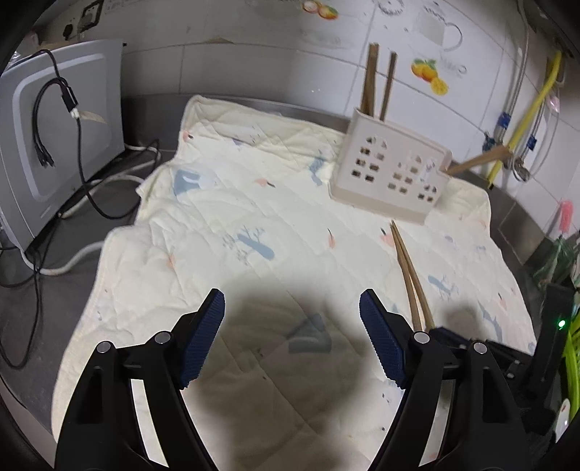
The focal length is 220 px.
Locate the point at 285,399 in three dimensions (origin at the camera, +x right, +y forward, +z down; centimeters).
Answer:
(-0.5, 13.5, 12.5)

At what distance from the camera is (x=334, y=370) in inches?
6.31

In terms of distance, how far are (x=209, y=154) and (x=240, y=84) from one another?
14.9 cm

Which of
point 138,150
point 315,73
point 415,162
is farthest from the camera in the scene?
point 138,150

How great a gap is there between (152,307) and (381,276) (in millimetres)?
247

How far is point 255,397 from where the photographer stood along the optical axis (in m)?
0.132

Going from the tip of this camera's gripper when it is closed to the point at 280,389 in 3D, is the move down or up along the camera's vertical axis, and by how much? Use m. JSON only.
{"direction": "down", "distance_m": 0.084}

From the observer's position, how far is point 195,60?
29.8cm

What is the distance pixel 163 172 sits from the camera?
0.901 feet

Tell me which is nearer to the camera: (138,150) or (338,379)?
(338,379)

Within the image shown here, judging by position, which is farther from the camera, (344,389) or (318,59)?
(318,59)

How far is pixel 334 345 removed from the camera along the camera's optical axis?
177mm

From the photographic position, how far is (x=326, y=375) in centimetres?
15.5

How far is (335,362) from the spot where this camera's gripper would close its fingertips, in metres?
0.090

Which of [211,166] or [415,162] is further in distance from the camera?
[211,166]

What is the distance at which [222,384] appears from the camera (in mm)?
134

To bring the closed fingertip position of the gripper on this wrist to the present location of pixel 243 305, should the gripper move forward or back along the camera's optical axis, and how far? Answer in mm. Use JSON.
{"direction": "forward", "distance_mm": 58}

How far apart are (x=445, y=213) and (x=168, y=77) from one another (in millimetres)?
667

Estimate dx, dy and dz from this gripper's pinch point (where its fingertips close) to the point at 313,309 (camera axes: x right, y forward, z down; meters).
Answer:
(0.020, 0.071, 0.036)

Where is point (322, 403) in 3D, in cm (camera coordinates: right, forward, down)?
(2.4, 13.7, 13.2)

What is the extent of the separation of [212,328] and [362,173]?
0.298 m

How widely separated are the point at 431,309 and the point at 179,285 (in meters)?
0.282

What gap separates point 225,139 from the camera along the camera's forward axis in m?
0.362

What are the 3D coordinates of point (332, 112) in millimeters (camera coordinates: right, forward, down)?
(77, 376, -231)

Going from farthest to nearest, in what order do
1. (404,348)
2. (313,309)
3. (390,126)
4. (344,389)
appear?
1. (390,126)
2. (313,309)
3. (344,389)
4. (404,348)

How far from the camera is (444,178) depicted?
30.2 centimetres

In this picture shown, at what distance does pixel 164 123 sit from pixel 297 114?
0.274m
